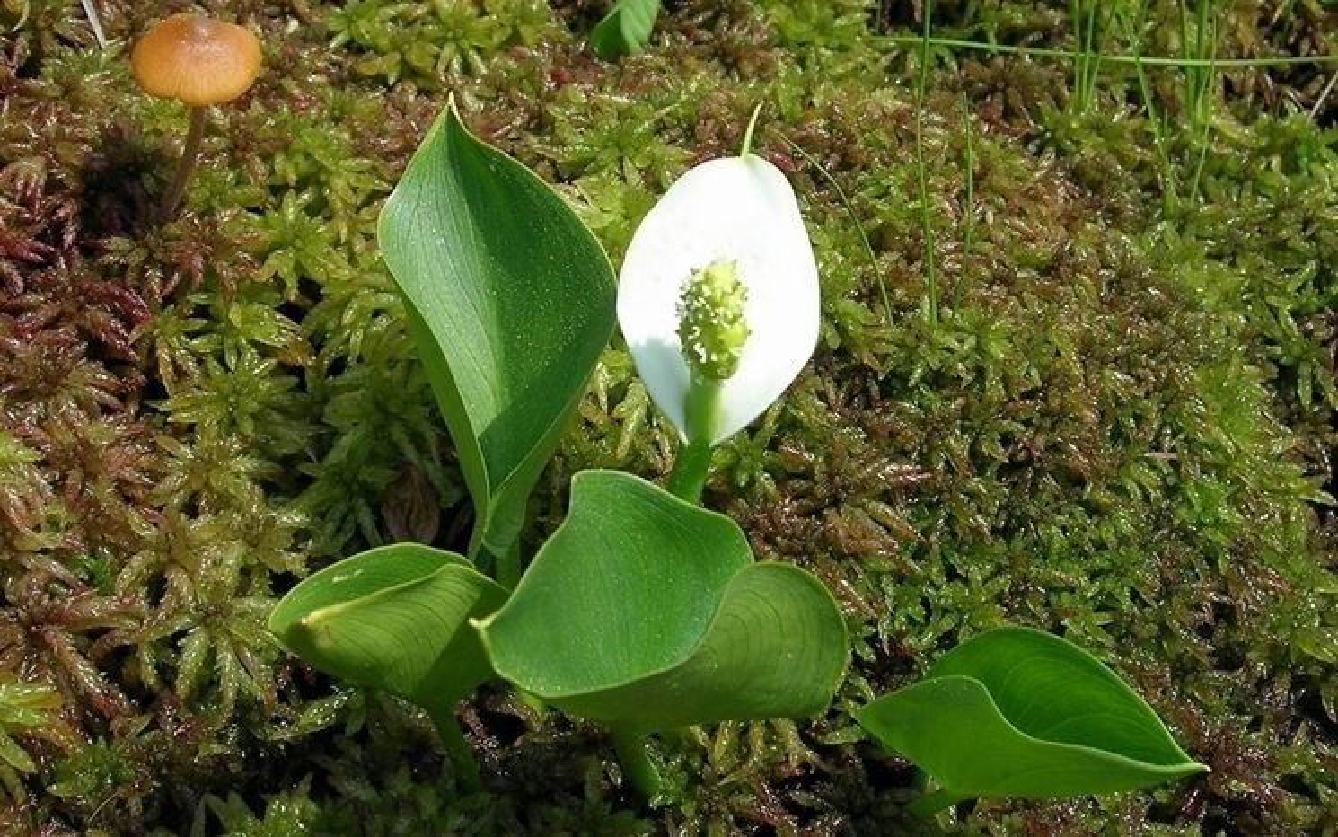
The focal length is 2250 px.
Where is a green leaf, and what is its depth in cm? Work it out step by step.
Pixel: (496, 313)
Opposite edges: (453, 105), (510, 550)
Size in pixels = sqrt((510 - 453)^2 + (550 - 105)^2) = 449 px
Physical size: about 8.0 cm
Distance from the camera = focal length * physical size / size in pixels = 2250 * 8.0 / 449 = 40.1 cm
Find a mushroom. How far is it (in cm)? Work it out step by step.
Pixel: (194, 76)
Opposite edges: (167, 218), (205, 18)
Size in pixels = sqrt((205 - 167)^2 + (218 - 18)^2) = 204 px
Physical size: about 3.9 cm
Distance from the camera = focal length * physical size / size in pixels = 2250 * 3.9 / 204 = 43.0 cm
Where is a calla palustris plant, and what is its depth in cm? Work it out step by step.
Pixel: (629, 537)
Opposite edges: (385, 250), (1110, 789)
Size in pixels = sqrt((1110 - 385)^2 + (789 - 250)^2) = 903 px
Physical size: about 15.5 cm
Distance from the camera = focal length * physical size / size in pixels = 2250 * 15.5 / 903 = 38.6 cm
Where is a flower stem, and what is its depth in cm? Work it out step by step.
Pixel: (697, 439)
Opposite edges: (686, 500), (706, 378)
Size in pixels = sqrt((706 - 686)^2 + (500 - 378)^2) = 124 px
Physical size: about 2.2 cm
Distance from the camera = focal length * physical size / size in pixels = 2250 * 2.2 / 124 = 39.9 cm
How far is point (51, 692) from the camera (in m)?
0.42
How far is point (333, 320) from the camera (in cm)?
47.1
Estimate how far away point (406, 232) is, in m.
0.40
